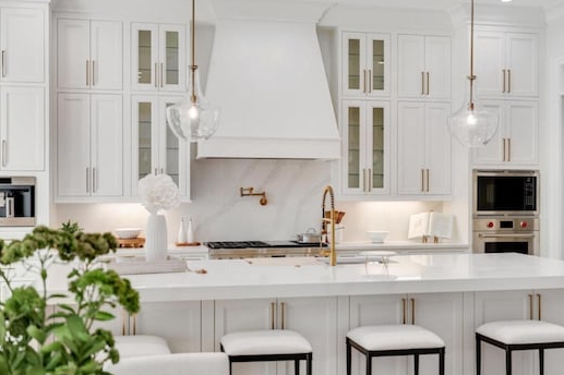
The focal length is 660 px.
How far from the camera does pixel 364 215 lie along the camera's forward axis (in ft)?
20.2

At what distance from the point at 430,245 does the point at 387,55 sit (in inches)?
68.1

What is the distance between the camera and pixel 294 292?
122 inches

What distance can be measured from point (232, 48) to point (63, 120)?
1511 mm

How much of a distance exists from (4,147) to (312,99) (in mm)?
2487

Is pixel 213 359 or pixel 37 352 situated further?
pixel 213 359

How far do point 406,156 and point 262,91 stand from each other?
1436 millimetres

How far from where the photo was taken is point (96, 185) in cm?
535

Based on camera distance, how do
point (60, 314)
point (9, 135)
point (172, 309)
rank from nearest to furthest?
point (60, 314), point (172, 309), point (9, 135)

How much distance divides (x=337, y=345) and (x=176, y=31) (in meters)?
3.22

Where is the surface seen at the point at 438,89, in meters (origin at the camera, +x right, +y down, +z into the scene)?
(1.41, -0.88, 5.94)

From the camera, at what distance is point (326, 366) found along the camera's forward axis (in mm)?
3380

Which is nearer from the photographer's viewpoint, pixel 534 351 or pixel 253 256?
pixel 534 351

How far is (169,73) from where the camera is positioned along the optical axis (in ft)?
18.1

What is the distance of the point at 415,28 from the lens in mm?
5895

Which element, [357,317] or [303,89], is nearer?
[357,317]

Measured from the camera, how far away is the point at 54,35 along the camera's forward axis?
17.4 feet

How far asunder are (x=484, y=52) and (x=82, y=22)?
136 inches

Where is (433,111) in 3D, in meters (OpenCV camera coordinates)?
(1.37, -0.68, 5.93)

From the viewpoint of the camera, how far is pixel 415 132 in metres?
5.90

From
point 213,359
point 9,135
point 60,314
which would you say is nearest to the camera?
point 60,314

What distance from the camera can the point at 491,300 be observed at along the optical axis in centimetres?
358

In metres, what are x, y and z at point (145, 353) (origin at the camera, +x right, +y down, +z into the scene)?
(-0.59, 0.72, 2.83)
